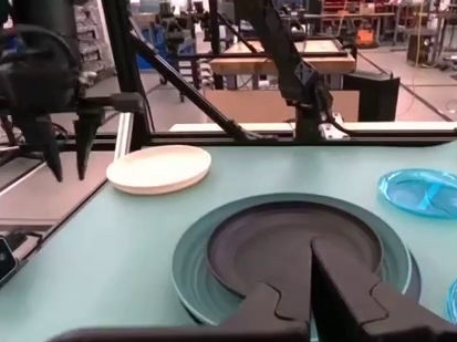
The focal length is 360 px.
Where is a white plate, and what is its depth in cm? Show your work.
Pixel: (156, 171)
Opposite edges: (108, 178), (210, 161)
Apparent size = √((210 − 108)² + (178 − 161)²) = 103 px
True size ≈ 17.9 cm
Depth = focal length × true size / apparent size = 360 × 17.9 / 103 = 62.6 cm
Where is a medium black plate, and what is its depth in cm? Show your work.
Pixel: (255, 239)
Opposite edges: (208, 258), (370, 228)
Apparent size = √((370 − 208)² + (258 − 228)²) = 165 px
True size ≈ 19.1 cm
Depth = focal length × true size / apparent size = 360 × 19.1 / 165 = 41.7 cm
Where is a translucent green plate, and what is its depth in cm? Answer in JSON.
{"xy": [210, 303], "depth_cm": 33.2}
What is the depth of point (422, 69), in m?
5.033
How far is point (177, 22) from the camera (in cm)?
201.6
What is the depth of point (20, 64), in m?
0.350
